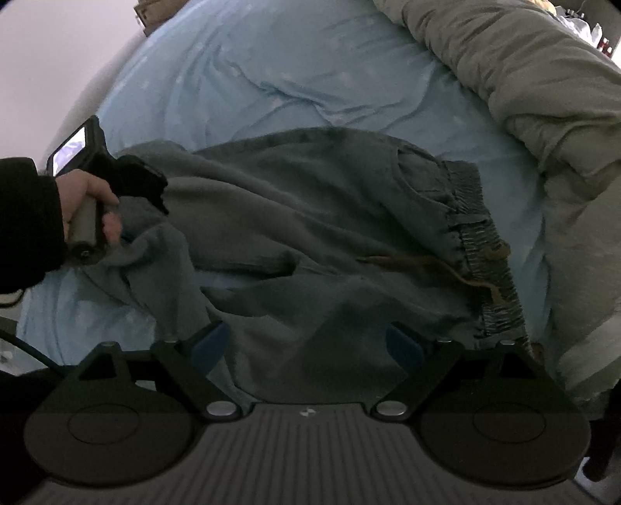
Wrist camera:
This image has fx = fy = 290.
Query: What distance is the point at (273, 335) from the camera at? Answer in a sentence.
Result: The depth is 10.7 inches.
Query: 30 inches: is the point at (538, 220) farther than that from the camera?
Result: No
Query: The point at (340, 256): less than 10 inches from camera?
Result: No
